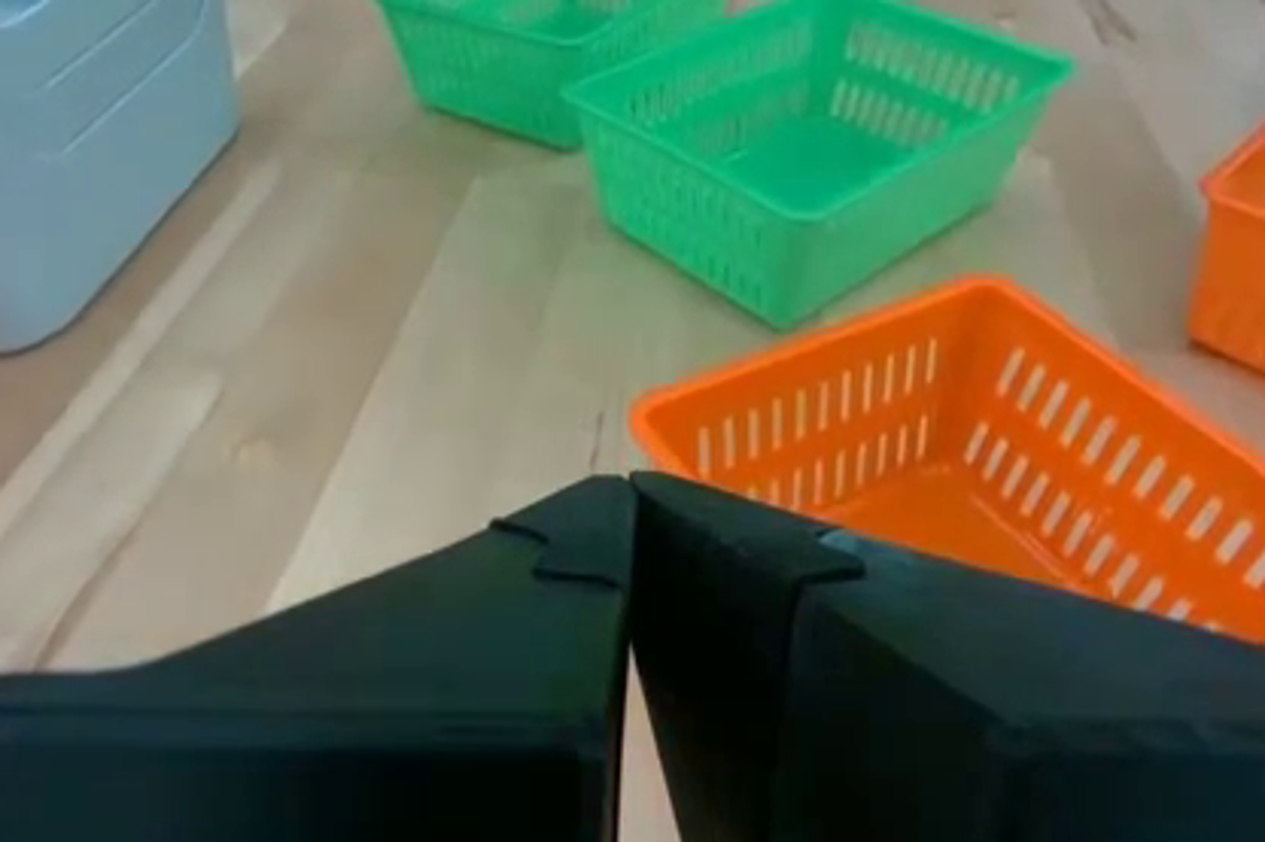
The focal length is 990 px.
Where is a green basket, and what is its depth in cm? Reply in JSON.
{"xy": [804, 135], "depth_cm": 45.0}
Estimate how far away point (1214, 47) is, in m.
0.512
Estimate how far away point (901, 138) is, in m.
0.435
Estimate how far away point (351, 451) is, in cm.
31.2
